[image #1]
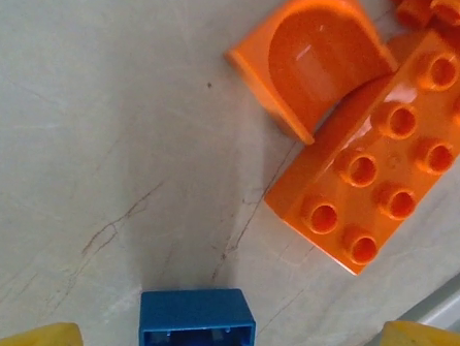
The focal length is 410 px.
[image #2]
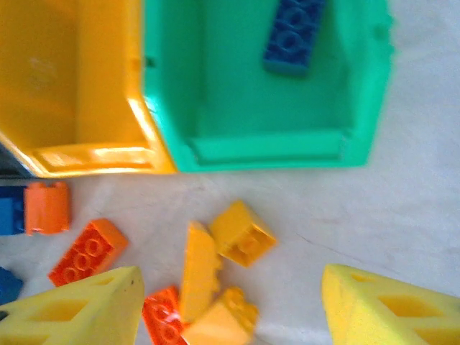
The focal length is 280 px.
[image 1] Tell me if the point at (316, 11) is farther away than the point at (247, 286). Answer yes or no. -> no
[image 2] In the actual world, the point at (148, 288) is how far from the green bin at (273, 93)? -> A straight line from the point at (148, 288) to the green bin at (273, 93) would be 0.186 metres long.
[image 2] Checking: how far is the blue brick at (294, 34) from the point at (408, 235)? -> Measured point to point, the blue brick at (294, 34) and the point at (408, 235) are 0.154 metres apart.
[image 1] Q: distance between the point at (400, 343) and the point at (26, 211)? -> The distance separating the point at (400, 343) and the point at (26, 211) is roughly 0.102 metres.
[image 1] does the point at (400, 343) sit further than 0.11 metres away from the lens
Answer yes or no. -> no
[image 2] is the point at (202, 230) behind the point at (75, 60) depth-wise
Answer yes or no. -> no
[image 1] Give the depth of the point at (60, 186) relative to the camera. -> From where the picture was taken, the point at (60, 186) is about 0.115 metres away.
